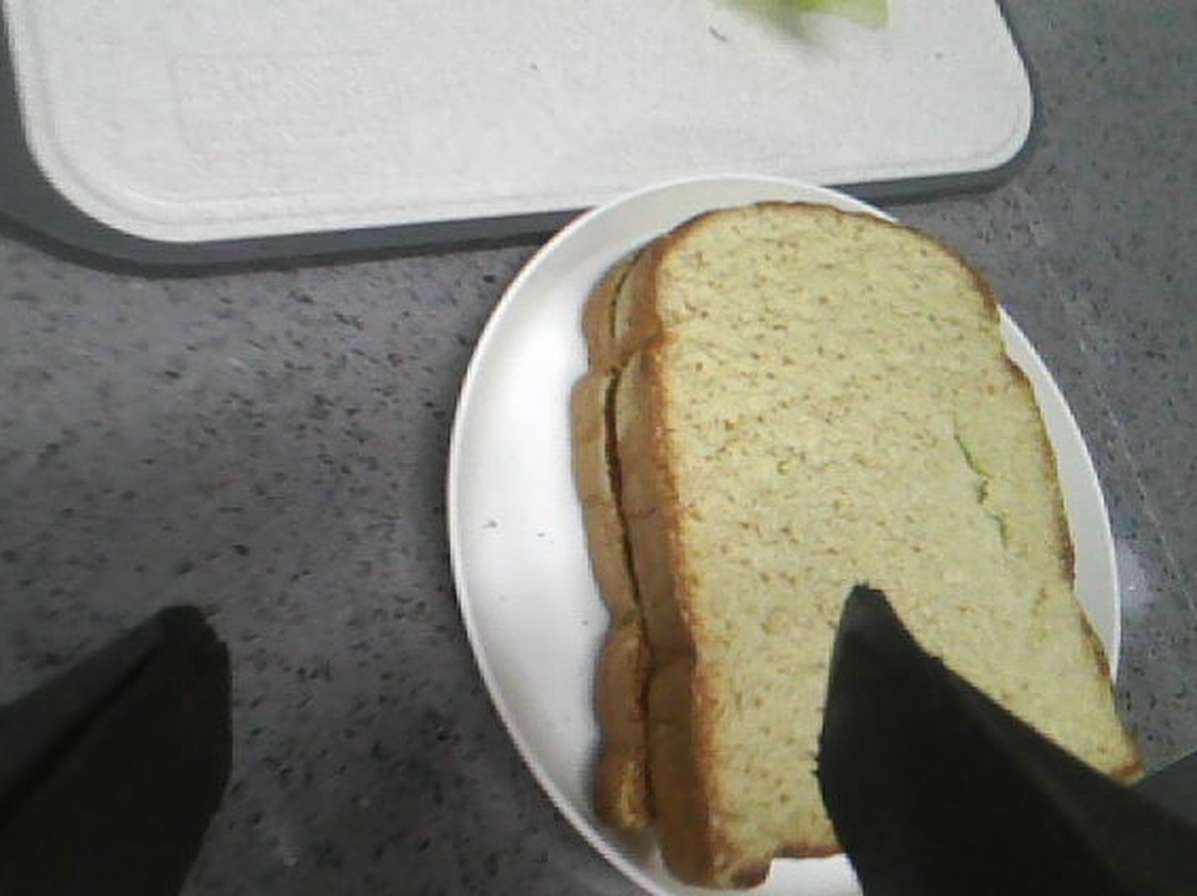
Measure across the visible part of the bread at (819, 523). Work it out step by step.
Physical size ~ 11.3 cm
Endpoints: (601, 585), (1051, 458)
Apparent size = sqrt((1051 - 601)**2 + (585 - 458)**2) = 468 px
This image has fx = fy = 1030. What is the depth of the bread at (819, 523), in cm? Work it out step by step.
Distance from the camera = focal length * physical size / apparent size = 1030 * 11.3 / 468 = 24.9 cm
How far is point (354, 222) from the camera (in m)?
0.238
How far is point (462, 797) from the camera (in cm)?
21.6
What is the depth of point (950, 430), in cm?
24.2
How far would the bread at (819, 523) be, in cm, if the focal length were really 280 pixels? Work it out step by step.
Distance from the camera = focal length * physical size / apparent size = 280 * 11.3 / 468 = 6.8 cm
